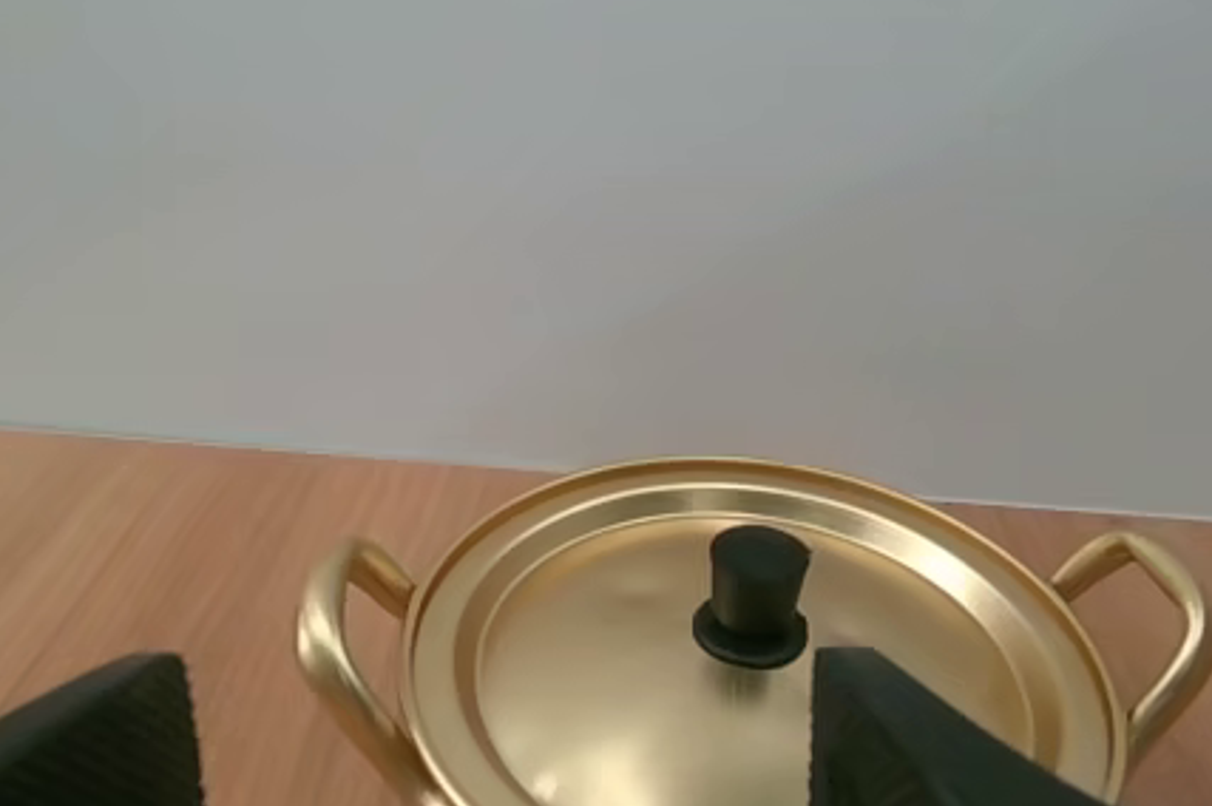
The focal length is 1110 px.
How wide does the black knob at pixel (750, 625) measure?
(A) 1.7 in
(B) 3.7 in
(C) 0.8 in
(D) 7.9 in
(C) 0.8 in
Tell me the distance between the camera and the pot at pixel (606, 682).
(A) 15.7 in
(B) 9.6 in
(B) 9.6 in
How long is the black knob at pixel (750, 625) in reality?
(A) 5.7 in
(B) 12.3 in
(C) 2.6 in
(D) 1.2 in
(D) 1.2 in
